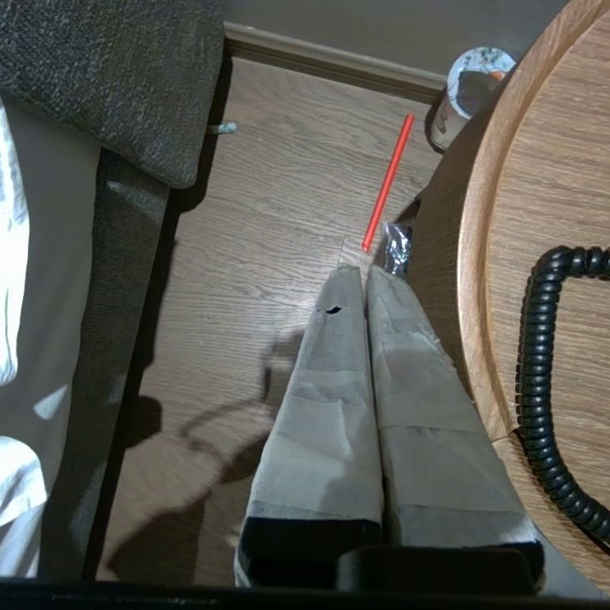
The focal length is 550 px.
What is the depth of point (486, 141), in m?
0.28
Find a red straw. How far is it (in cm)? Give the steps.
Position in the image: (387, 181)
Edges: (364, 250), (411, 114)
Apparent span = √((411 - 364)² + (250 - 114)²) = 144 px
Physical span ≈ 24.1 cm
Distance = focal length × physical span / apparent span = 550 × 24.1 / 144 = 92.0 cm
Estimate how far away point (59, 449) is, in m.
0.54
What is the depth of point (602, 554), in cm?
28.7
